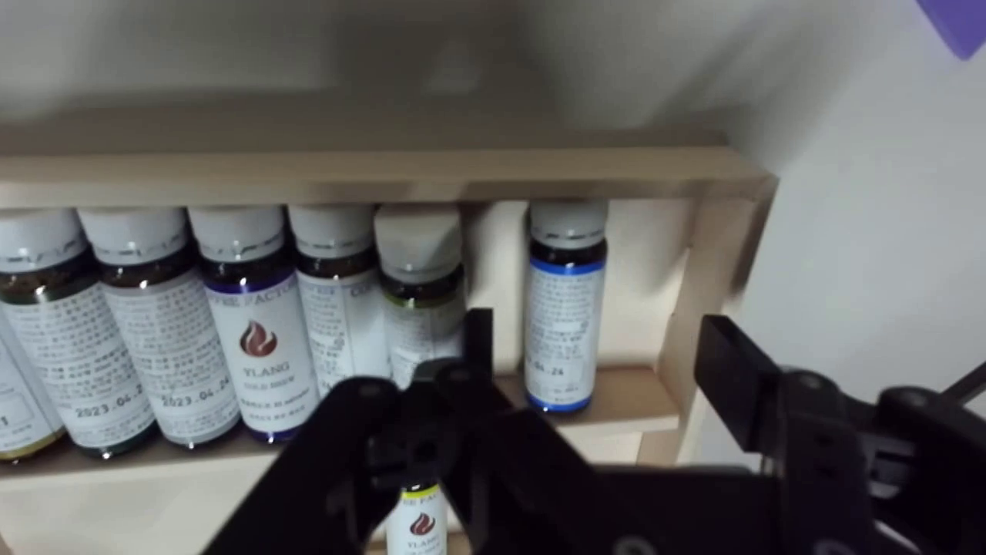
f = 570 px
**What is the position of the blue-banded bottle expressed in the camera frame? Axes: x right, y down, z forward. Answer in millimeters.**
20, 13, 166

